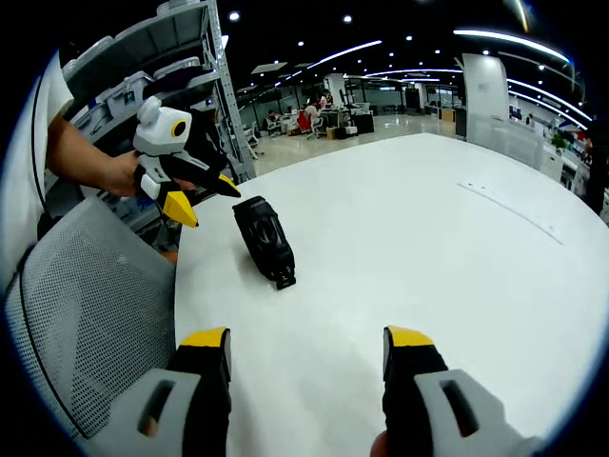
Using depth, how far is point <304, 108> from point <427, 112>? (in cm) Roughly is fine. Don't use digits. Three hundred ninety-one centimetres.
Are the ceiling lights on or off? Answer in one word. On
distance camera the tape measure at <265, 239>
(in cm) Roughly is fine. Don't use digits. Twenty-one centimetres.
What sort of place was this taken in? A large open-plan office or workspace
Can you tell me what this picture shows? A wide-angle view from a gripper with yellow-tipped jaws shows a black object on a white table, with a person holding another gripper on the left and a large room with people in the background.
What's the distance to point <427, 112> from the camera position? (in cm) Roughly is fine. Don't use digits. Four hundred sixty-two centimetres.
